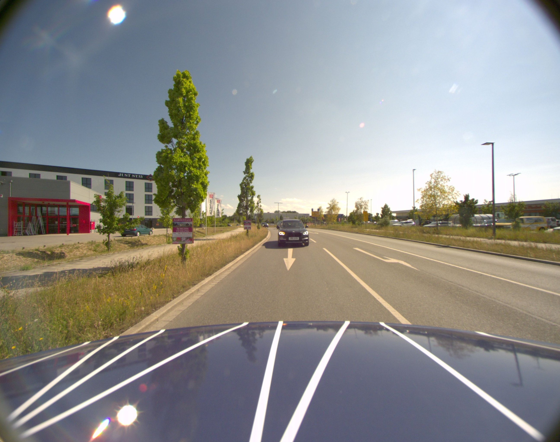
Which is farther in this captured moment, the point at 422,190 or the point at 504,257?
the point at 422,190

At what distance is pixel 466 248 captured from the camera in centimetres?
1052

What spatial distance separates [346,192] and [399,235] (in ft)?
142

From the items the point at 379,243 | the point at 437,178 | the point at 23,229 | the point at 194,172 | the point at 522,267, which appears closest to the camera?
the point at 194,172

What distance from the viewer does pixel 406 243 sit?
45.8 feet

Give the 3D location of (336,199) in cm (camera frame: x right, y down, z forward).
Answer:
(1560, -666, 5562)

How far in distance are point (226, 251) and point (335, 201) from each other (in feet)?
163

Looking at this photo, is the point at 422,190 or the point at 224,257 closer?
the point at 224,257

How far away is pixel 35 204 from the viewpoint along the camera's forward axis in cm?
2541

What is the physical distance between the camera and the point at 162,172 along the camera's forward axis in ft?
19.4

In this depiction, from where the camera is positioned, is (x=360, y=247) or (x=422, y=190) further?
(x=422, y=190)

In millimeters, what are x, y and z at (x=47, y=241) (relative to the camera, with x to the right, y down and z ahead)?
(-21651, 1662, 18222)

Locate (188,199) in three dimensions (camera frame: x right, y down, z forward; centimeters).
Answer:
(-287, -74, 610)

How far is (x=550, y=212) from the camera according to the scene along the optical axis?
43016 mm

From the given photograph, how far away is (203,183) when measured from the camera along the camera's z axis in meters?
6.58

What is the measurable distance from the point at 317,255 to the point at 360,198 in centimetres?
3496

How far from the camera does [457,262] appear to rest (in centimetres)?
763

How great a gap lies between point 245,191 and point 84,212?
27141 millimetres

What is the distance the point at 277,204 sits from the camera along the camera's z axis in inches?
2217

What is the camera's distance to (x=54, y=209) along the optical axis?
29422mm

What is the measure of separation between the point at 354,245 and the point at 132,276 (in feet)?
37.0

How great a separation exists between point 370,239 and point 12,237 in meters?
35.8

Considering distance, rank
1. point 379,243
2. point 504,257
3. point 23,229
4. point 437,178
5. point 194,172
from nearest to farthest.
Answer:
point 194,172 → point 504,257 → point 379,243 → point 437,178 → point 23,229
